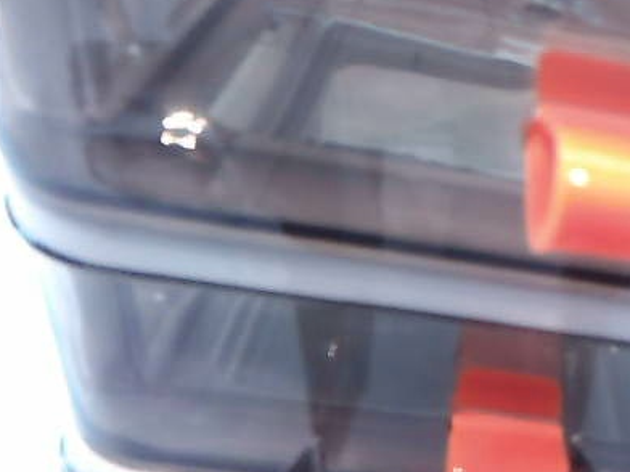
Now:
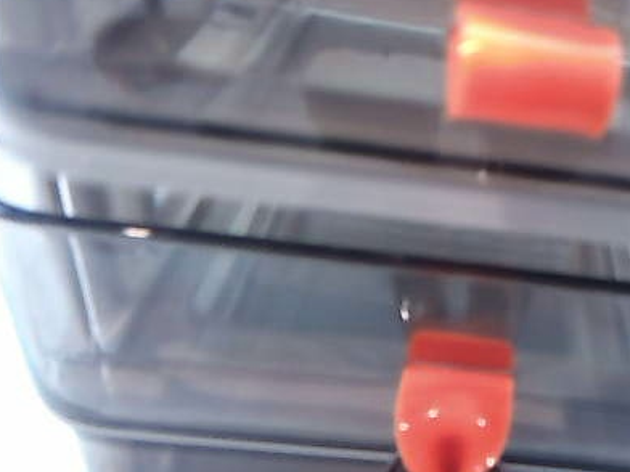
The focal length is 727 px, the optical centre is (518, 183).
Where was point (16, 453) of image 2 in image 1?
out of view
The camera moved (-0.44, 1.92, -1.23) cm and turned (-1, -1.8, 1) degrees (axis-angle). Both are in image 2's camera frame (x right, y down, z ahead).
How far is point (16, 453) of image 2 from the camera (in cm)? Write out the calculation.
In image 1: out of view, so can't triangulate
Depth by eye ≈ 15.7 cm
